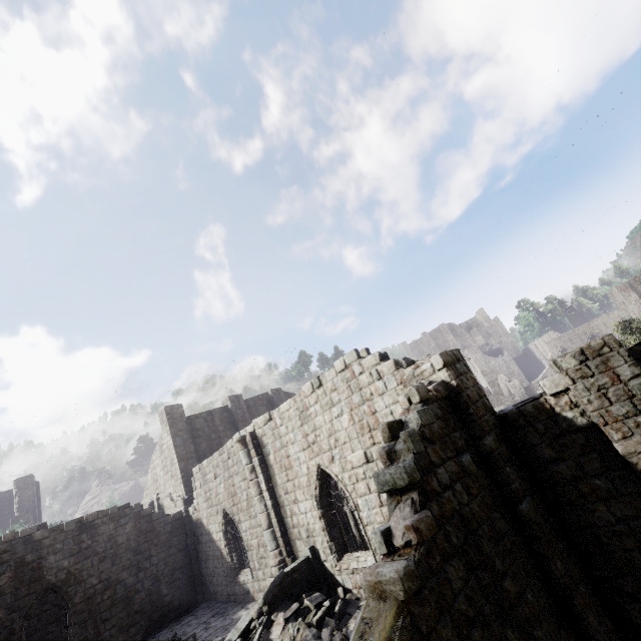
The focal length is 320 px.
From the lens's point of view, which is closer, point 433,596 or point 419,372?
point 433,596

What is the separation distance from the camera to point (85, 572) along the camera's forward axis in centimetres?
1627

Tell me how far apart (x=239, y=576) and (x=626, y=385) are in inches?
701

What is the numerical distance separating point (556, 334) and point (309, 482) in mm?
51922

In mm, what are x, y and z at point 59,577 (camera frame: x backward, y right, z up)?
(-15648, -12739, -12543)

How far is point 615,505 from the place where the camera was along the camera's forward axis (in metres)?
7.02

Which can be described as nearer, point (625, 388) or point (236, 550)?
point (625, 388)

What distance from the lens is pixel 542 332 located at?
3056 inches

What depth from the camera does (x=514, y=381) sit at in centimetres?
4722

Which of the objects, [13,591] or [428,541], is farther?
[13,591]

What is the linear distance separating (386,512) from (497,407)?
148 ft

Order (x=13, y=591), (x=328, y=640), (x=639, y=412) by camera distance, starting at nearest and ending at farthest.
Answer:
(x=639, y=412) → (x=328, y=640) → (x=13, y=591)

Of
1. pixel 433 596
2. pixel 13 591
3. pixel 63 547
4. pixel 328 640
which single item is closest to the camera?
pixel 433 596

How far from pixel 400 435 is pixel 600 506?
5.03 m

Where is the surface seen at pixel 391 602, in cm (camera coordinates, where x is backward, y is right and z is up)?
(-449, 99, -395)

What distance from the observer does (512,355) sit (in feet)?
217

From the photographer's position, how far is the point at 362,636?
4.40 m

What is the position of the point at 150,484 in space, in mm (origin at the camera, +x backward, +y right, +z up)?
(-25266, -13383, -12909)

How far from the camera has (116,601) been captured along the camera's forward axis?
16406mm

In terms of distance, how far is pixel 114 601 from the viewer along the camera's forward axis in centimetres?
1636

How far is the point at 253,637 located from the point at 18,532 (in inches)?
563

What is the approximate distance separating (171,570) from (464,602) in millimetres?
19750

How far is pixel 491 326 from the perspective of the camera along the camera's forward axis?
226 ft
